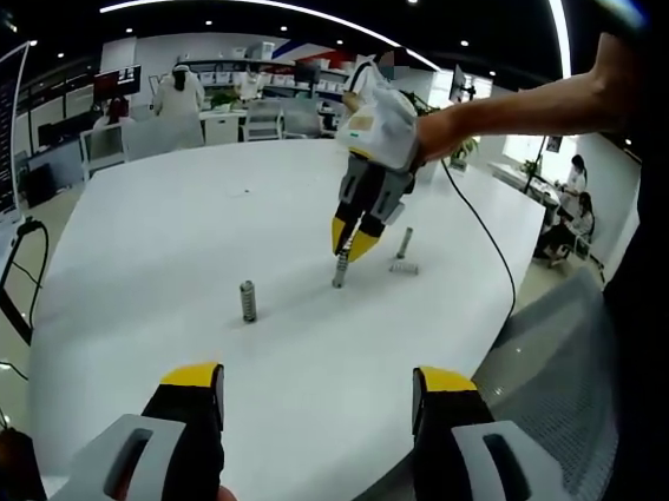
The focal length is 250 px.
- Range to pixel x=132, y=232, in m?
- 0.367 m
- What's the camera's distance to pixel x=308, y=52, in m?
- 4.700 m
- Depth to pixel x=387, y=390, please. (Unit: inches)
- 9.0 in
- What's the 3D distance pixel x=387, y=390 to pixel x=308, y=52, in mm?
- 6757 mm
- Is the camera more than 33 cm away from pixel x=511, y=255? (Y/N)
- Y
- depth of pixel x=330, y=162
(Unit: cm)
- 91.3 cm
